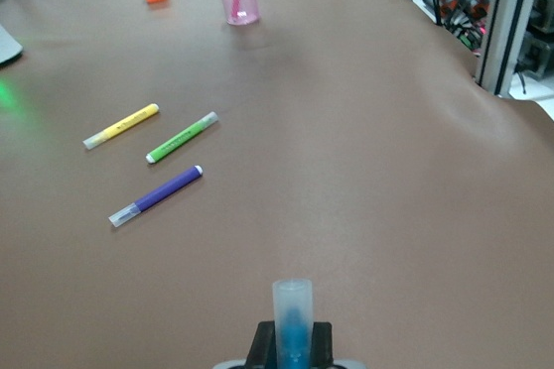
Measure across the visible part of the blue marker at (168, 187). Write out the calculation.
Actual span ~ 13.1 cm
Opposite edges: (111, 222), (201, 168)
Span in the image = sqrt((201 - 111)**2 + (222 - 168)**2) = 105 px
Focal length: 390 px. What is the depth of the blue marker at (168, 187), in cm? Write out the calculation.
Depth = focal length * actual span / span in the image = 390 * 13.1 / 105 = 48.7 cm
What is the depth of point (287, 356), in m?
0.140
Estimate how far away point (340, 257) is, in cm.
41.2
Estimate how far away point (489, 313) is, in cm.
35.0
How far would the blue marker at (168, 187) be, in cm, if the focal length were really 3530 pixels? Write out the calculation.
Depth = focal length * actual span / span in the image = 3530 * 13.1 / 105 = 440.4 cm
